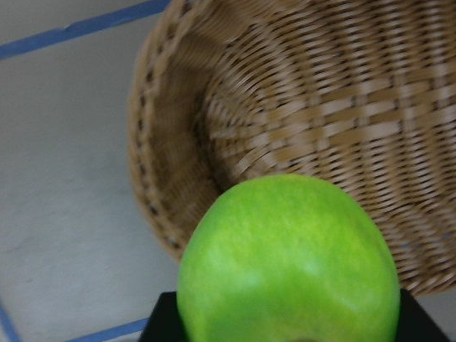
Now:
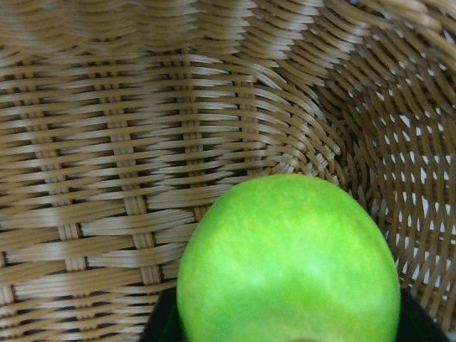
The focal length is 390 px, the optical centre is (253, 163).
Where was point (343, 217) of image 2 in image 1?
moved
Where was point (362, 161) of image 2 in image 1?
out of view
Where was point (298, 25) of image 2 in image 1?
out of view
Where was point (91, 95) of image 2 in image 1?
[372, 11]
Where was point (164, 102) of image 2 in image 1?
[413, 11]
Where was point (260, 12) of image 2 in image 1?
out of view
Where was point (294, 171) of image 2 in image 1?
out of view
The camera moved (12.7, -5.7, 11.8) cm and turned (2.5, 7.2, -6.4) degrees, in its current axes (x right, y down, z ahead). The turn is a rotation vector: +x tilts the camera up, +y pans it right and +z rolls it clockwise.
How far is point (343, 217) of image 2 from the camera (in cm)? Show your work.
Match in image 1: it moved, so can't triangulate
Depth ≈ 13.2 cm
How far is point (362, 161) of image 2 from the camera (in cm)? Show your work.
Match in image 1: out of view, so can't triangulate
Depth ≈ 19.3 cm
